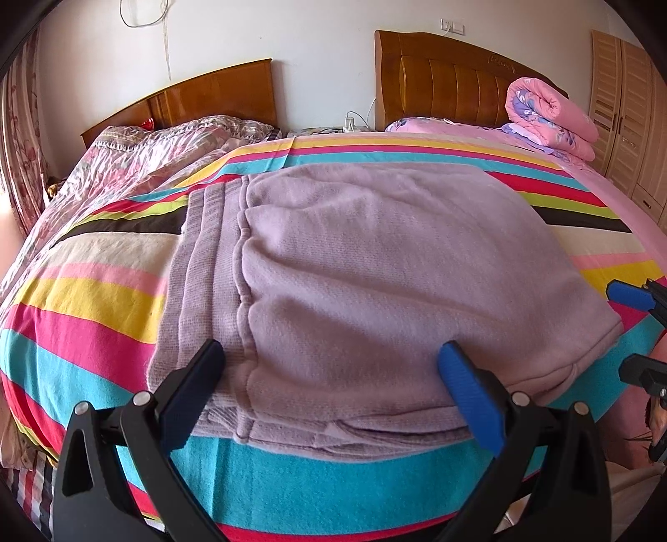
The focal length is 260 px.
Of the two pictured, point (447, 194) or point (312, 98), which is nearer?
point (447, 194)

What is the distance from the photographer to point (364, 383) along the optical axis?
3.63 inches

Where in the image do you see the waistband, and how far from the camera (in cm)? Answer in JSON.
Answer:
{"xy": [200, 259], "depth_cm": 14.1}

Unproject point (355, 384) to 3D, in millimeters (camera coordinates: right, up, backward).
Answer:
(9, -42, -92)

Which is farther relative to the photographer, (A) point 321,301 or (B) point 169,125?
(B) point 169,125

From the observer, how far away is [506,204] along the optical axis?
183 mm

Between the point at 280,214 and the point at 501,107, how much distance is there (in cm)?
187.1

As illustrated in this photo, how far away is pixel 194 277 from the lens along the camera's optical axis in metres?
0.131

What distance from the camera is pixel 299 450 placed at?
0.087 metres

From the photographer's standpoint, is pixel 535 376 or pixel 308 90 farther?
pixel 308 90

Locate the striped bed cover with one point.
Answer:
(83,300)

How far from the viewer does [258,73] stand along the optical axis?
3.559 ft

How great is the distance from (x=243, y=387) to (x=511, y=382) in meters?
0.115

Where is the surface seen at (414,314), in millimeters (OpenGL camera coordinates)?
(37, -18, -110)

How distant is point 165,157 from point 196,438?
1300mm

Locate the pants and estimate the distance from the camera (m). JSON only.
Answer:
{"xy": [374, 284], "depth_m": 0.121}

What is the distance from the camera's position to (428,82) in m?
1.101

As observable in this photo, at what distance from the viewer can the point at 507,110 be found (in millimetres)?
1135

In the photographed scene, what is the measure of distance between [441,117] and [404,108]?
235 mm

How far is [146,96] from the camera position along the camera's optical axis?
3.323 ft
